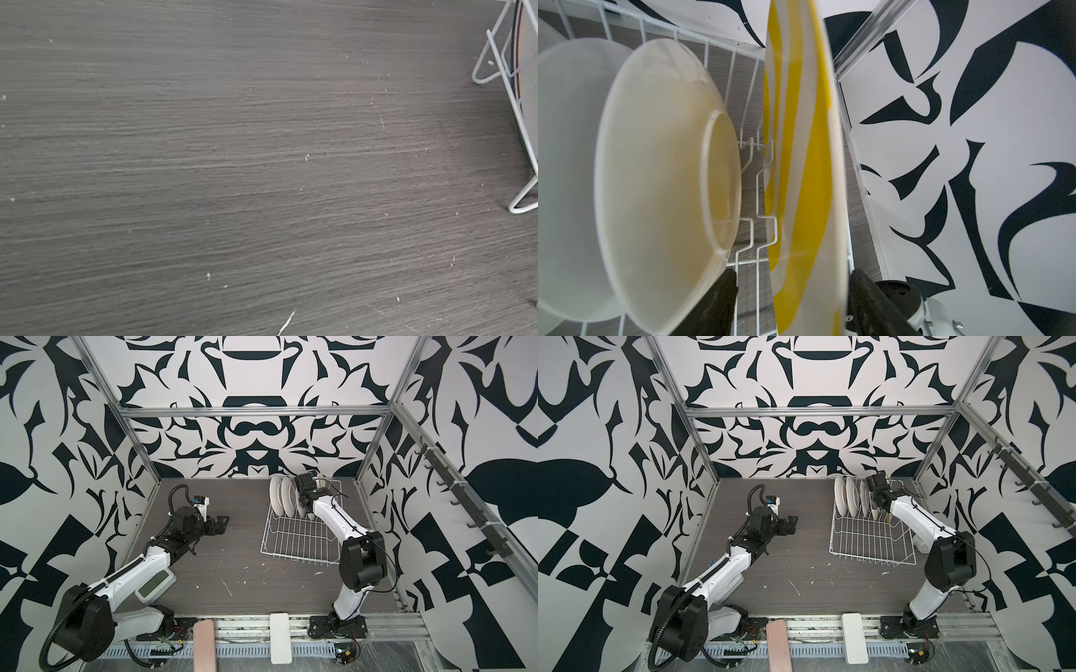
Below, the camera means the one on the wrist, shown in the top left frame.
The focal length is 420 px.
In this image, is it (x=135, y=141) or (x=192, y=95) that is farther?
(x=192, y=95)

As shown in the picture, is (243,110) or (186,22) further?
(186,22)

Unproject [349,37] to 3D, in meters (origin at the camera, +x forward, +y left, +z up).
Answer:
(0.420, -0.085, 0.125)

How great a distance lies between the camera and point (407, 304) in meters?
0.283

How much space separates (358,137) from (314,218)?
0.088 meters

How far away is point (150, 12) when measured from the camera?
0.389 meters

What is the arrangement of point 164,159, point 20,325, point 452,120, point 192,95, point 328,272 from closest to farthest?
point 20,325, point 328,272, point 164,159, point 192,95, point 452,120

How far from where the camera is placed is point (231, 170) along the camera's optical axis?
320 millimetres

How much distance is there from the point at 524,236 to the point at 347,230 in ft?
0.542

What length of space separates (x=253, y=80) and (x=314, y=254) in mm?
154

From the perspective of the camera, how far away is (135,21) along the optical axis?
0.381 m

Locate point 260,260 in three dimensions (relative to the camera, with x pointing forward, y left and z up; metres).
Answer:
(0.287, 0.003, -0.059)

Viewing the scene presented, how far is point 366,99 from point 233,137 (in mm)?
131

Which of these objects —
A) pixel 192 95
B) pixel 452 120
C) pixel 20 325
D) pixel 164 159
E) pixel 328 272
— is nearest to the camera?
pixel 20 325

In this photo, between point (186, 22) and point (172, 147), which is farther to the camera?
point (186, 22)

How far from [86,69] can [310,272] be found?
0.713 ft

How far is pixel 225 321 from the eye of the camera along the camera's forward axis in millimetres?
264

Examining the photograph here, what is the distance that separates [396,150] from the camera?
1.161 feet

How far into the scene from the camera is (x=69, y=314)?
10.09 inches

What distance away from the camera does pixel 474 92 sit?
412mm

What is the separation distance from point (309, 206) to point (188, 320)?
0.361ft

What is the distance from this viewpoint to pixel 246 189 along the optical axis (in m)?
0.314

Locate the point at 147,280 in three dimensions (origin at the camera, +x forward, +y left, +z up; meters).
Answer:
(0.271, 0.070, -0.065)
